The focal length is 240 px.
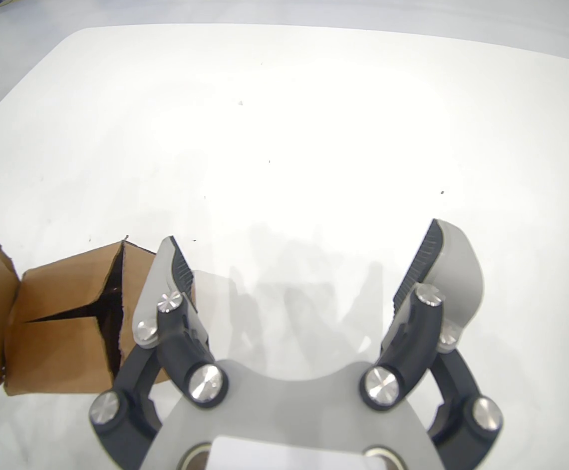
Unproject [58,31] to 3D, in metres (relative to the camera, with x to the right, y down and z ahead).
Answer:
(-2.450, -2.180, 2.248)

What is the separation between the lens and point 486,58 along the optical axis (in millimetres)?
274

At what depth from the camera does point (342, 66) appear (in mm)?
301

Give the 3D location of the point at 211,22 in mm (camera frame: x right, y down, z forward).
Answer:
(-576, -1684, 1763)

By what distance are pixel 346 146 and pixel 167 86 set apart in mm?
281

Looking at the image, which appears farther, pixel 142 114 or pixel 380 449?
pixel 142 114

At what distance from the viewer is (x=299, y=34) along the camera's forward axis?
1.123 ft

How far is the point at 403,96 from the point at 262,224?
225mm

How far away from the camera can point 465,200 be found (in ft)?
0.688

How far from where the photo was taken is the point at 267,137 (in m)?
0.270

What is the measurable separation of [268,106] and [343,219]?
7.00 inches

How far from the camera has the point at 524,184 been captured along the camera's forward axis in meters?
0.207

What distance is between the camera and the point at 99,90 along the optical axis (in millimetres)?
359

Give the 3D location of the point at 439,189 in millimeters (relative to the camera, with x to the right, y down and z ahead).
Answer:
(147, -43, 218)

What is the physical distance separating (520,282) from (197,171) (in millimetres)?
313

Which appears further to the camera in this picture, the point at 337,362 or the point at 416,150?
the point at 416,150

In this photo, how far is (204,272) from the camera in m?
0.218

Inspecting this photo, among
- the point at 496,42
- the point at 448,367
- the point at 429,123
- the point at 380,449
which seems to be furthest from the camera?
the point at 496,42

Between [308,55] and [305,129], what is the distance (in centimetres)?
14.3

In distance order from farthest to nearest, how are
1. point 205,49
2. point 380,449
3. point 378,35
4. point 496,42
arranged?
point 496,42 > point 205,49 > point 378,35 > point 380,449

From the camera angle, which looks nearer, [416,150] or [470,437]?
[470,437]

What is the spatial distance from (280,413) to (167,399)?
177mm

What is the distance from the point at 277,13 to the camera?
1.679 m
